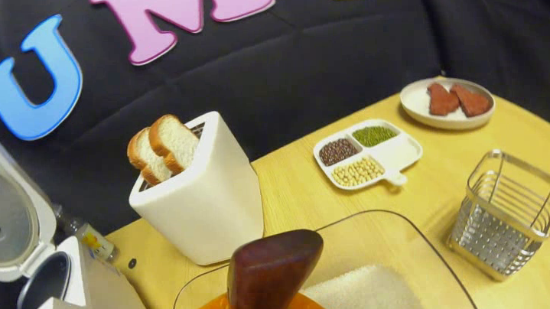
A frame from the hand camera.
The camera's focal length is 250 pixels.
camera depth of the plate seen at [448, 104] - 37.2 cm.
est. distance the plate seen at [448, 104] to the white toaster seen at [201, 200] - 46.3 cm.
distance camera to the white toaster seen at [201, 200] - 25.2 cm.
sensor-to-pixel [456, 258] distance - 17.8 cm.
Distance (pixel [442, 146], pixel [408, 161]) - 7.9 cm.
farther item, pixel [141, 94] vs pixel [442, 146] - Pixel [141, 94].
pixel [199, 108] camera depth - 52.9 cm.
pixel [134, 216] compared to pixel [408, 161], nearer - Pixel [408, 161].
